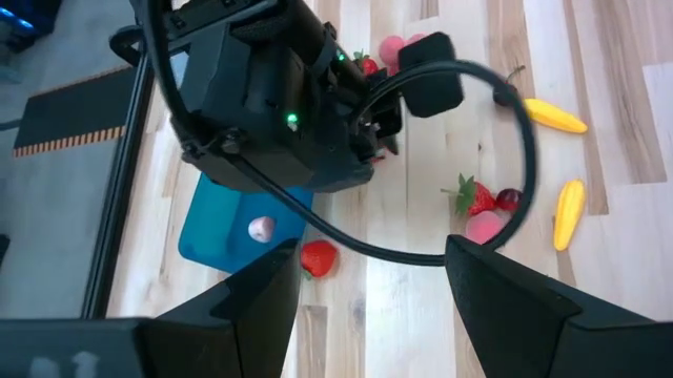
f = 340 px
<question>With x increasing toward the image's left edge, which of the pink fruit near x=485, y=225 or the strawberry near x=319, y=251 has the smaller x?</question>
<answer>the pink fruit</answer>
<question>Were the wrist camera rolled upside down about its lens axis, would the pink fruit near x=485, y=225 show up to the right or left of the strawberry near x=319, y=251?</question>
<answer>left</answer>
